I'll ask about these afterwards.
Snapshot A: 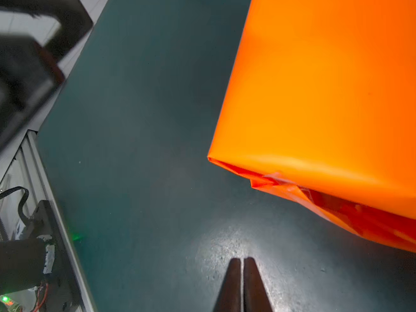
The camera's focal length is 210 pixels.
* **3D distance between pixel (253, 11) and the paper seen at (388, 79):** 88 mm
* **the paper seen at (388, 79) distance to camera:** 78 mm
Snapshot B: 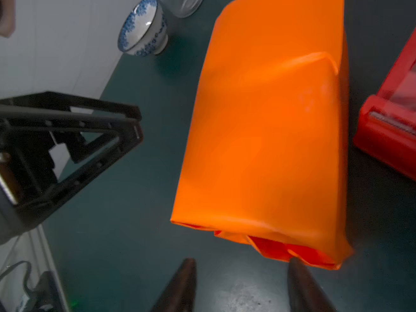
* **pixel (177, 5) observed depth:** 416 mm
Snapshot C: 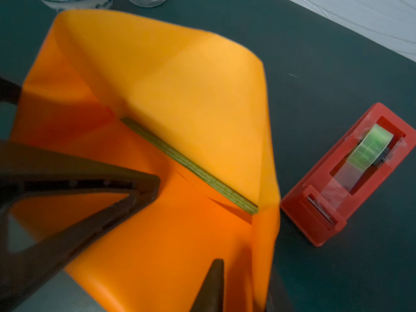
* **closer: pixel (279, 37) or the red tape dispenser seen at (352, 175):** the red tape dispenser seen at (352, 175)
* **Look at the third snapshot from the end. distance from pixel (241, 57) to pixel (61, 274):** 361 mm
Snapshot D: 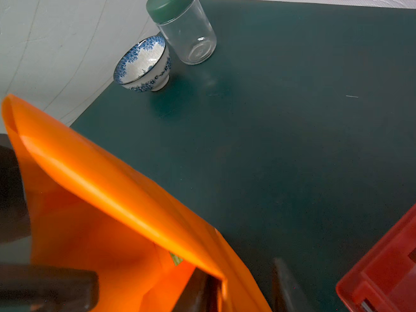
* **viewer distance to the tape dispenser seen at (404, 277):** 110 mm
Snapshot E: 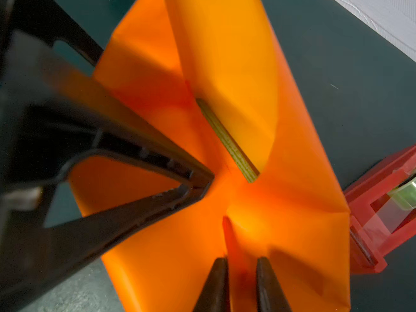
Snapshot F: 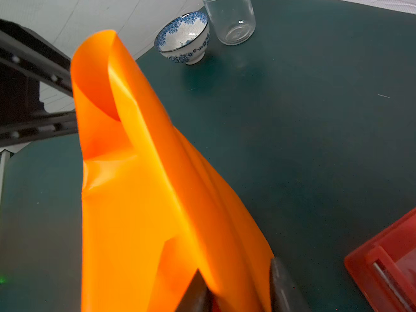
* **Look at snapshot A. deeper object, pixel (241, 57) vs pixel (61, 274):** pixel (61, 274)
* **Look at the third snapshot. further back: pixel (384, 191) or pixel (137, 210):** pixel (384, 191)
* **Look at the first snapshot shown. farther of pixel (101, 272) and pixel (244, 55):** pixel (101, 272)
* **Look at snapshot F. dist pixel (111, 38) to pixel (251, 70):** 298 mm
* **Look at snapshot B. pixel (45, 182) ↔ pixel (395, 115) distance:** 209 mm
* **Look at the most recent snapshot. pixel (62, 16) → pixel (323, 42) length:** 544 mm
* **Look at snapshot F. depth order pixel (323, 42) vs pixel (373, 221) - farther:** pixel (323, 42)
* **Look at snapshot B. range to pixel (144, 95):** 452 mm
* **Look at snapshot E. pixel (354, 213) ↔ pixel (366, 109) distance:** 173 mm
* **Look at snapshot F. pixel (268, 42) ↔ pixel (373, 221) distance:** 331 mm
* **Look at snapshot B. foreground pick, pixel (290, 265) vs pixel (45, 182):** pixel (290, 265)
